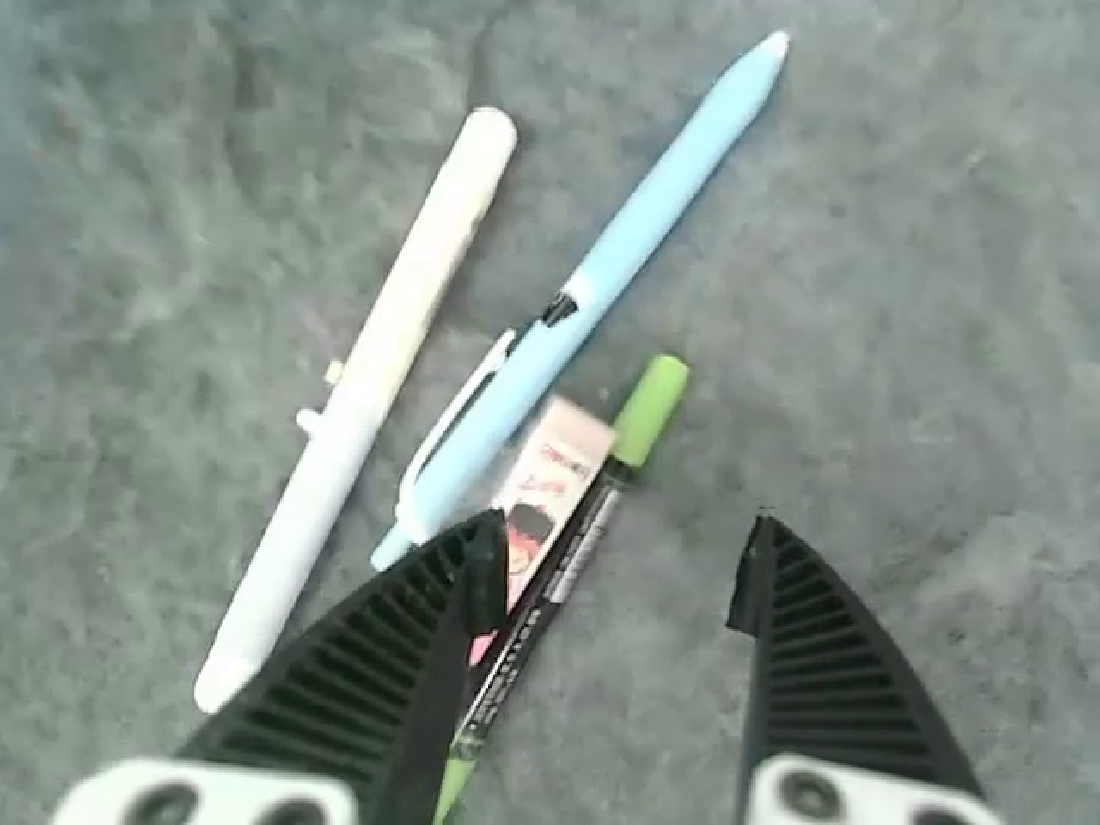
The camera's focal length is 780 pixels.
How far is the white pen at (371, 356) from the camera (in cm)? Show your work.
Actual size ~ 14.2 cm
Edge pixels: (201, 707), (491, 109)
Size in pixels = sqrt((491 - 201)**2 + (707 - 109)**2) = 665 px
Distance from the camera = focal length * actual size / size in pixels = 780 * 14.2 / 665 = 16.7 cm
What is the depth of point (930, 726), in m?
0.085
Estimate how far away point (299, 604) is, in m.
0.176
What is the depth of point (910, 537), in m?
0.185
